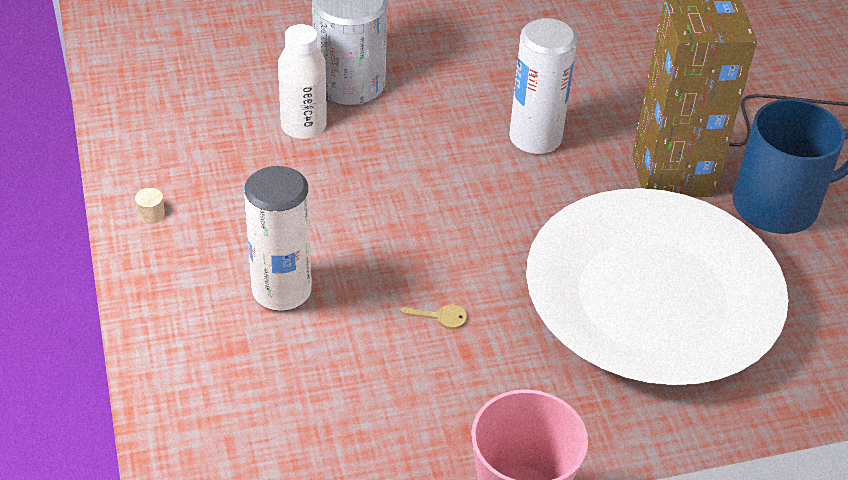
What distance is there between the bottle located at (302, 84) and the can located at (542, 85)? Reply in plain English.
The distance is about 0.23 meters.
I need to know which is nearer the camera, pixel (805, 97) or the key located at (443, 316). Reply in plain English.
The closer one is the key located at (443, 316).
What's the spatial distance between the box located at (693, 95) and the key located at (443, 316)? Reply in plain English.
Best guess: 0.30 meters.
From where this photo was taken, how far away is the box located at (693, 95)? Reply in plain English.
About 1.24 meters from the camera.
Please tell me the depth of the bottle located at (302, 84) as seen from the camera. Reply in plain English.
1.32 meters or so.
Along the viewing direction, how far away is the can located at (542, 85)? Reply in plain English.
It's about 1.30 meters away.
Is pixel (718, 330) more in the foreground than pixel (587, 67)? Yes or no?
yes
